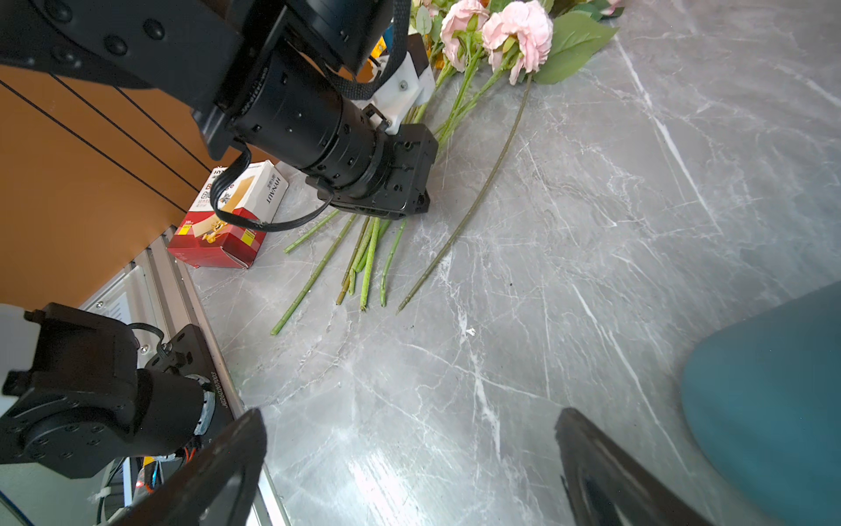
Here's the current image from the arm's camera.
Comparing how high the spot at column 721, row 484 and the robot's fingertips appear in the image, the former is lower.
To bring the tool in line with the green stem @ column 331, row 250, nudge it left.
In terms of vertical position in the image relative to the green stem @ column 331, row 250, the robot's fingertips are further down.
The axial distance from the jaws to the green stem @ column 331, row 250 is 9.7 inches.
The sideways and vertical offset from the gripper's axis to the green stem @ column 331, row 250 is 3.4 inches to the left and 2.5 inches down.
